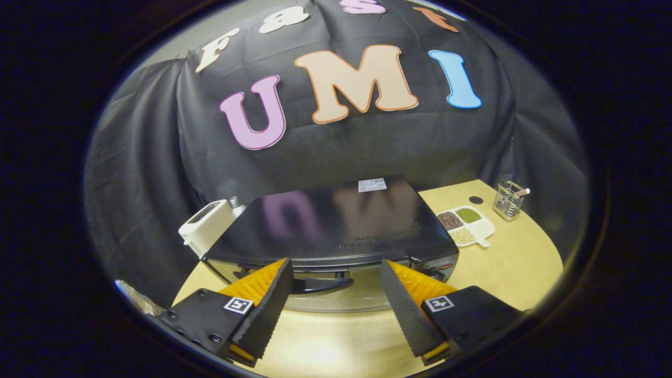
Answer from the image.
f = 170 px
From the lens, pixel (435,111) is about 45.7 cm away.
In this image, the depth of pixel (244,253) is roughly 18.0 cm.
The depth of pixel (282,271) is 11.4 cm.
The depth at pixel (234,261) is 16.8 cm.
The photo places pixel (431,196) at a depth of 55.0 cm.
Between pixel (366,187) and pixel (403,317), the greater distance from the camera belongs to pixel (366,187).
